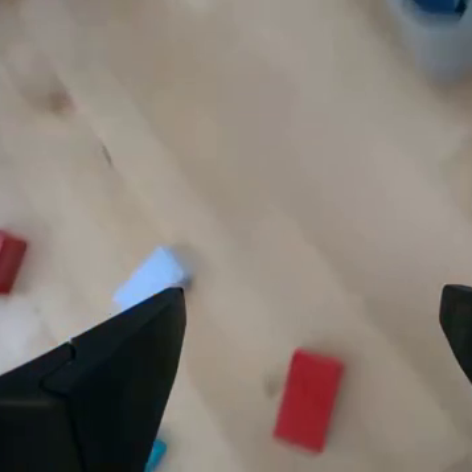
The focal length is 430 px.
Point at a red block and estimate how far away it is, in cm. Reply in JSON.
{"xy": [314, 378], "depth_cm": 29.2}
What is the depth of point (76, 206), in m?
0.398
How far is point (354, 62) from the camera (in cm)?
33.2
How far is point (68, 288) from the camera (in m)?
0.387
